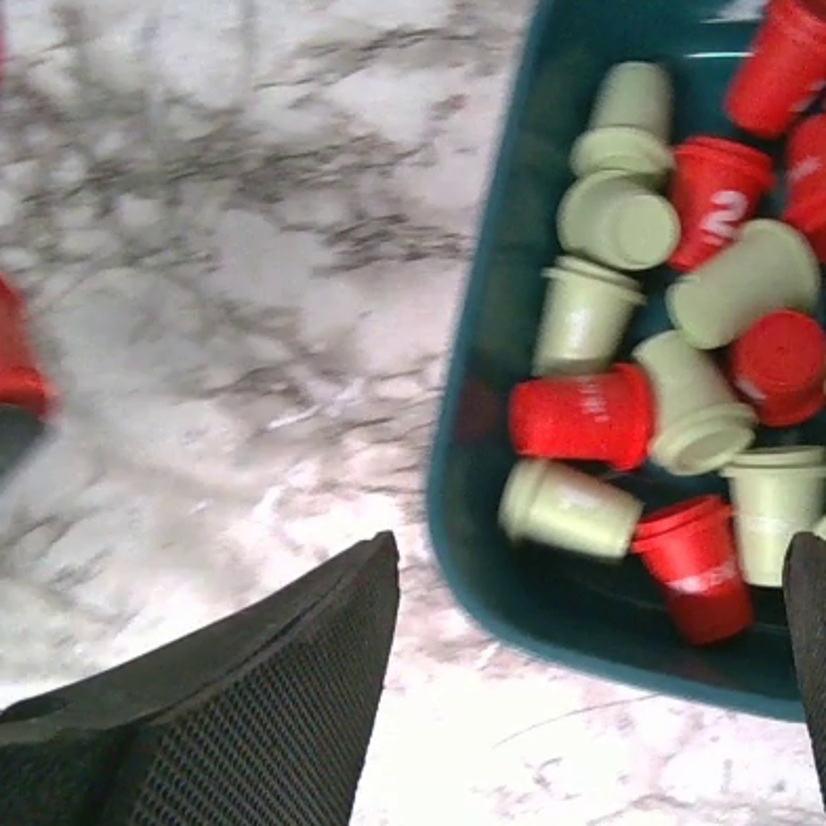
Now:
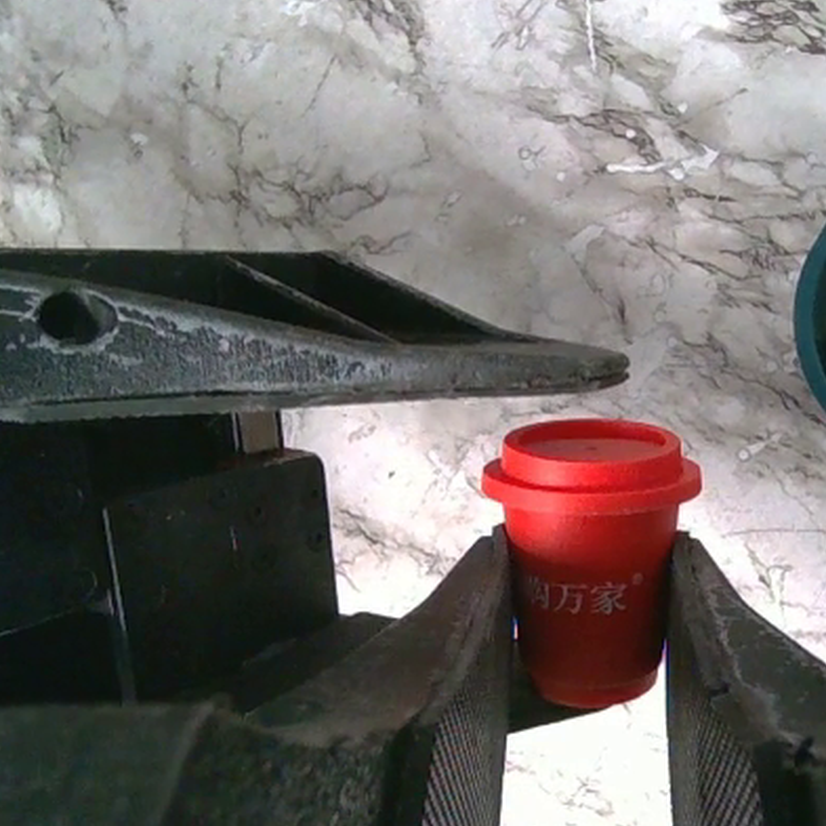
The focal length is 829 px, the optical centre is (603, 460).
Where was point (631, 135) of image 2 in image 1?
[281, 388]
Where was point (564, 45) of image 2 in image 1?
[194, 322]
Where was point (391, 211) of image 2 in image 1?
[83, 534]
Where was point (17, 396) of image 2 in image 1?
out of view
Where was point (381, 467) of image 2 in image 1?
hidden
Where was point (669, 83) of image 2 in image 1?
[299, 327]
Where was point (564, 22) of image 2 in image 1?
[187, 301]
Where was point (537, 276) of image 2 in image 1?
[237, 553]
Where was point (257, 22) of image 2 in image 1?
out of view
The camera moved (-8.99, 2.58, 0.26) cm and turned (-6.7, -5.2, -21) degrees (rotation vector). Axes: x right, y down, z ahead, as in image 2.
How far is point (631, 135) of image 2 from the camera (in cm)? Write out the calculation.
Same point in image 1: (281, 388)
Lens distortion: small
Corrected for the turn = (281, 388) rotated by (6.7, 5.2, 21) degrees = (421, 197)
Parallax in x = 421 - 631 = -210 px
Pixels from centre = 421 - 603 = -182 px
Depth = (focal length * move right - pixels from centre * move ahead) / parallax = (829 * (-8.99) - (-182) * 0.26) / (-210) = (-7452.71 - (-47.32)) / (-210) = -7405.39 / (-210) = 35.3 cm
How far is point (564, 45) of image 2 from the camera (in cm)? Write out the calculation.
Same point in image 1: (194, 322)
Lens distortion: small
Corrected for the turn = (194, 322) rotated by (6.7, 5.2, 21) degrees = (362, 103)
Parallax in x = 362 - 564 = -202 px
Pixels from centre = 362 - 603 = -241 px
Depth = (focal length * move right - pixels from centre * move ahead) / parallax = (829 * (-8.99) - (-241) * 0.26) / (-202) = (-7452.71 - (-62.66)) / (-202) = -7390.05 / (-202) = 36.6 cm
